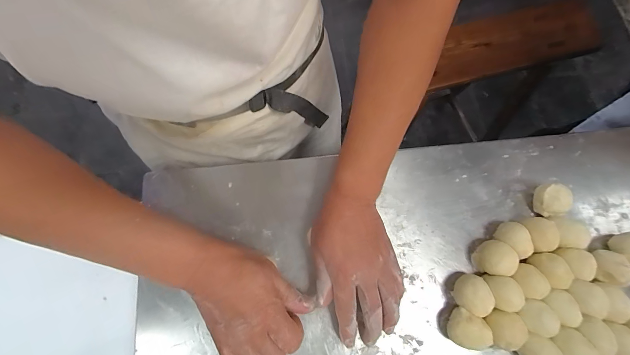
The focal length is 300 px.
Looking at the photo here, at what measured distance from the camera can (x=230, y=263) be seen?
299mm

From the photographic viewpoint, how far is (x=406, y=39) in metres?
0.280

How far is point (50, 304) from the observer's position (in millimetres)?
653

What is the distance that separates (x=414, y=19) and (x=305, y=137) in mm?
287

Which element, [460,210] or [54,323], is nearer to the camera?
[460,210]

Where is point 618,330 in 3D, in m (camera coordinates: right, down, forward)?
(0.329, 0.165, 0.320)

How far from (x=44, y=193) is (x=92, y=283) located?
617 millimetres

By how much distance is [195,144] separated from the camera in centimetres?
38.7

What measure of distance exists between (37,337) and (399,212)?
0.774m

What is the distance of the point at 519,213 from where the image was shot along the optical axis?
15.24 inches

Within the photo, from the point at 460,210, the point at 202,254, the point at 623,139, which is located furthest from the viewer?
the point at 623,139

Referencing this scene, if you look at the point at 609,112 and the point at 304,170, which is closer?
the point at 304,170

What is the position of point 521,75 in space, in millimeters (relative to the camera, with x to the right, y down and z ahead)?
(702, -346, 1006)

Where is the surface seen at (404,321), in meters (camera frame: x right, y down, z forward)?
(0.107, 0.171, 0.351)

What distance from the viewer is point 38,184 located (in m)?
0.243

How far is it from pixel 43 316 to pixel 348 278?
0.724 metres

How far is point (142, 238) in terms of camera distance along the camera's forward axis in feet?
0.910

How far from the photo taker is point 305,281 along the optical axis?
35.9cm

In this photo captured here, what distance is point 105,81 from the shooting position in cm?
22.1

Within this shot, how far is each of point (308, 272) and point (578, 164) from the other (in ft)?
1.387

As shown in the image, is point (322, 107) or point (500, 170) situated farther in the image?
point (322, 107)

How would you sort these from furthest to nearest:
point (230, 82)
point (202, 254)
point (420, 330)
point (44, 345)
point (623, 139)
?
point (44, 345) > point (623, 139) > point (420, 330) > point (202, 254) > point (230, 82)

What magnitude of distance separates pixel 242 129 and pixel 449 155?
0.286 m
